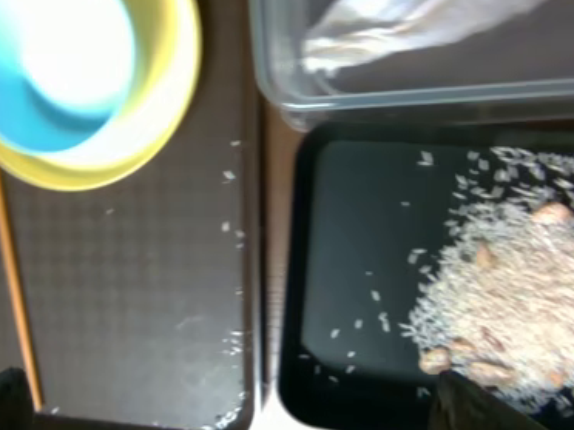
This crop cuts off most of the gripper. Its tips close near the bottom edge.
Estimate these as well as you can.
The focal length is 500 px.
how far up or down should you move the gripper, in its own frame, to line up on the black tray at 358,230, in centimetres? Shift 6 centimetres down.
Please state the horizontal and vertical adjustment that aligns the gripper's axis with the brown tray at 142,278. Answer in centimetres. It's 6 centimetres left and 11 centimetres down in the gripper's frame.
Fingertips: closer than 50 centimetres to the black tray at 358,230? yes
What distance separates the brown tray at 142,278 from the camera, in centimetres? It's 36 centimetres away.
